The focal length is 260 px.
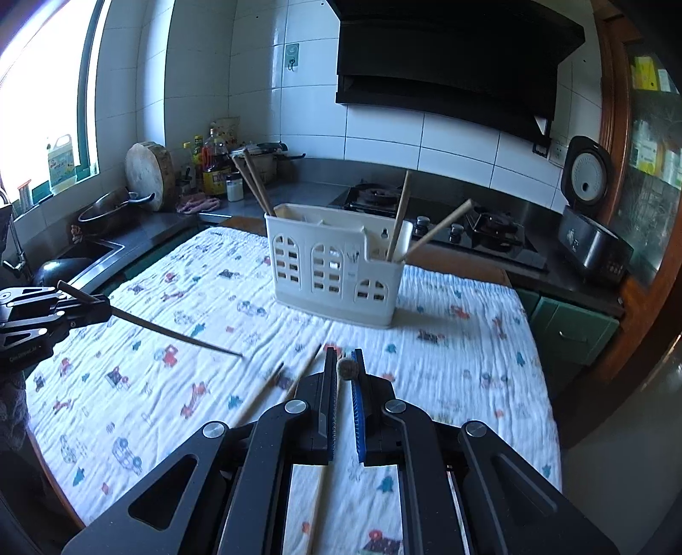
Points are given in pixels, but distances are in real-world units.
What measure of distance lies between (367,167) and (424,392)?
39.51 inches

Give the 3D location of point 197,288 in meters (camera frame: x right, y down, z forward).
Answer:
(-0.259, -0.004, 0.431)

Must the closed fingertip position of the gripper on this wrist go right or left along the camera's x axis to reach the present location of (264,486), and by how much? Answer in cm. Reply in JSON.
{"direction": "left", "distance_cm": 1.7}

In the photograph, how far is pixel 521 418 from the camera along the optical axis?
0.239m

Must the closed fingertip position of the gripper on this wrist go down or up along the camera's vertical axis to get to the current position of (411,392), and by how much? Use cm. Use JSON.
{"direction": "down", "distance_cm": 8.2}

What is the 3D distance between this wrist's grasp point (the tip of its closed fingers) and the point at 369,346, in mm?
223

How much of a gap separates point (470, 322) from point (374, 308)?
0.173 metres

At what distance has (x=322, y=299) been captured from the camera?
0.375 m

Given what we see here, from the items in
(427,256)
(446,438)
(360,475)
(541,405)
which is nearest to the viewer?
(446,438)

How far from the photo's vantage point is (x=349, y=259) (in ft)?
1.066

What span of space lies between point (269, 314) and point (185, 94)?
3.712 feet

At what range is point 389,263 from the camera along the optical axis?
31.7cm

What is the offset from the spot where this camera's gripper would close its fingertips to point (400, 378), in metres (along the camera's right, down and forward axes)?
(0.072, 0.070, 0.170)

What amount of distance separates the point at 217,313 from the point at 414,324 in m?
0.304

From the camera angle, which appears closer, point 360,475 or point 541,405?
point 360,475

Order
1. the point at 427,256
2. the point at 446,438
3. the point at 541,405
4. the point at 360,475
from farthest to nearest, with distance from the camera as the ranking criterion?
the point at 427,256
the point at 541,405
the point at 360,475
the point at 446,438

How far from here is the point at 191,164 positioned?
2.915 feet

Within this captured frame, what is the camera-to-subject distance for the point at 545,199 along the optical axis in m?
0.850

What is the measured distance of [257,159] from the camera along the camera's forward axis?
97.8 centimetres

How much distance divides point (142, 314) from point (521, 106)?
4.246 feet

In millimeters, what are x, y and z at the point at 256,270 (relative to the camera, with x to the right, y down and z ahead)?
(-159, -38, 486)

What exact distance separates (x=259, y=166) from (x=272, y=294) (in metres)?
0.821

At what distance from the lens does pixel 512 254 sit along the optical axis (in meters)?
0.675

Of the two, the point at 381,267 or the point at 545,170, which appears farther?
the point at 545,170

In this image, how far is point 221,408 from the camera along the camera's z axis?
24.9 cm

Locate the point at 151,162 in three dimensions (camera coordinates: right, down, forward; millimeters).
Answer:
(-672, -458, 676)

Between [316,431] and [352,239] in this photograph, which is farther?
[352,239]
